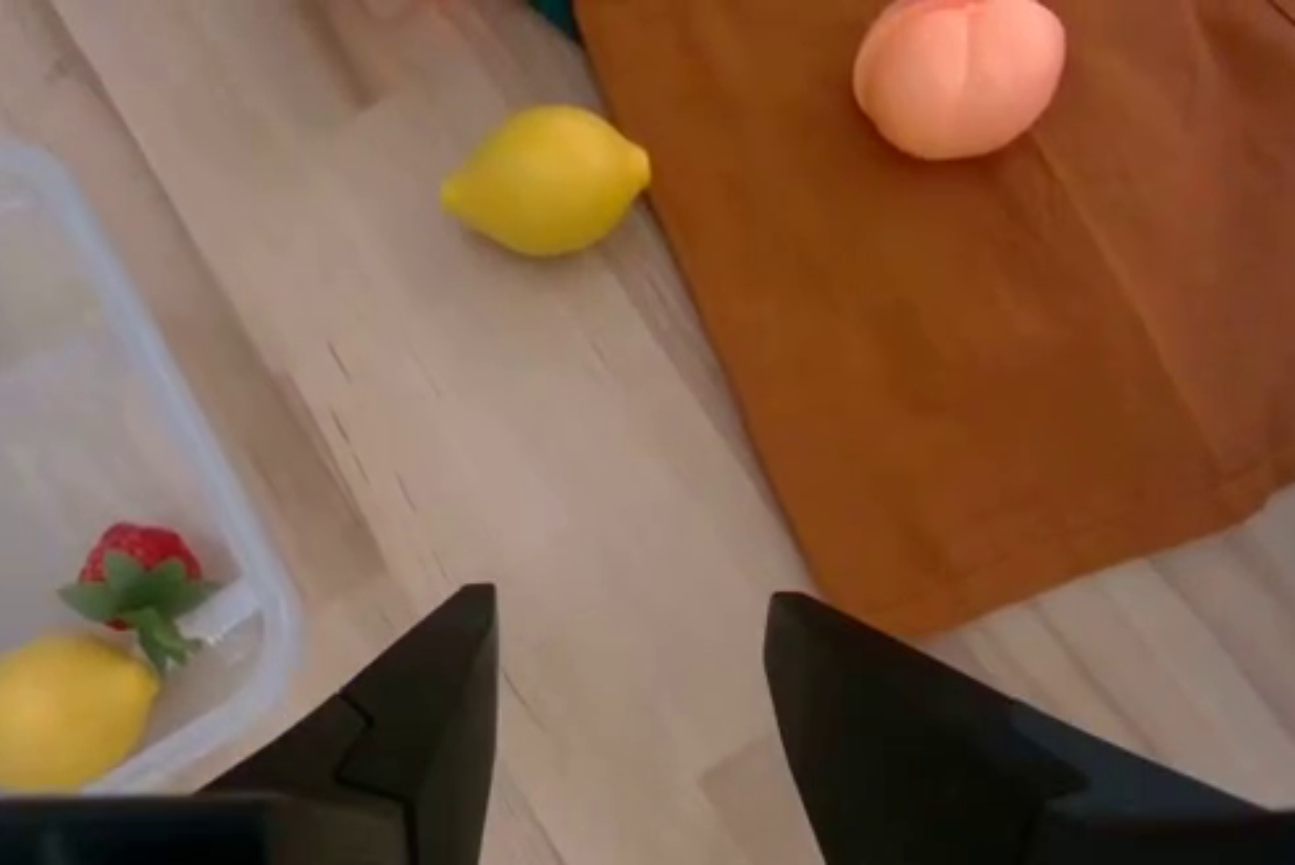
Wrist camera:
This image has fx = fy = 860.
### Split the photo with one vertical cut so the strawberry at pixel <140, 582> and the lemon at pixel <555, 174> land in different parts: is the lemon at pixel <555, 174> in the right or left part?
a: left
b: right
b: right

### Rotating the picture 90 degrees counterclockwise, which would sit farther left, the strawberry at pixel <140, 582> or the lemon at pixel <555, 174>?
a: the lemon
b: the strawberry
a: the lemon

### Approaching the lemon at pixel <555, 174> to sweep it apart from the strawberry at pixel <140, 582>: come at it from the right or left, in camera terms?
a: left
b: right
a: left

